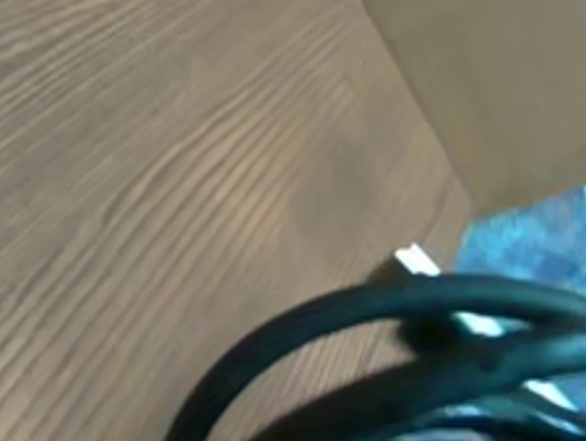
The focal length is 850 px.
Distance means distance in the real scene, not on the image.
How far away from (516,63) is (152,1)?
406 mm

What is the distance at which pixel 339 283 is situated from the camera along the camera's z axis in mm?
638

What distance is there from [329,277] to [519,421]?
538 millimetres

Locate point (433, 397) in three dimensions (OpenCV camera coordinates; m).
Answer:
(0.014, 0.017, 0.084)

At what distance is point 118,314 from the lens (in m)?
0.440

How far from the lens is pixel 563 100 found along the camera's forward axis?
0.834 metres

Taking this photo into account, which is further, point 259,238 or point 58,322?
point 259,238

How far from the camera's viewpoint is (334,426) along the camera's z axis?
82 mm

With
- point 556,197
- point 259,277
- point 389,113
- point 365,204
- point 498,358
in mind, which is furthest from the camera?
point 556,197

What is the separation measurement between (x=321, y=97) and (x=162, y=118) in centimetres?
21.4

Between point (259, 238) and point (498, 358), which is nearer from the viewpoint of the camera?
point (498, 358)

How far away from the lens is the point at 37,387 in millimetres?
381

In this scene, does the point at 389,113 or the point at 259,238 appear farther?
the point at 389,113

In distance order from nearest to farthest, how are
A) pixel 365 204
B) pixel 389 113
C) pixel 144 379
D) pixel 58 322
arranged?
pixel 58 322
pixel 144 379
pixel 365 204
pixel 389 113

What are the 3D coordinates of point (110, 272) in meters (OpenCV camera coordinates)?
(-0.098, 0.028, 0.447)

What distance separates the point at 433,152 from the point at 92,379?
536 mm

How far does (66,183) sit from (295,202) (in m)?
0.221

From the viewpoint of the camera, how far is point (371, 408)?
0.083m

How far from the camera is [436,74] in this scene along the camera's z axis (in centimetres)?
86.0

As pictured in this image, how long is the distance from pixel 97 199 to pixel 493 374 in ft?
1.286

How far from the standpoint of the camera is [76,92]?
0.471 meters

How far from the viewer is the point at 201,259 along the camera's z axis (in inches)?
20.24

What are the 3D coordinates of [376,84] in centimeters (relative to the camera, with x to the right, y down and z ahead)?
(7.5, -12.5, 80.9)
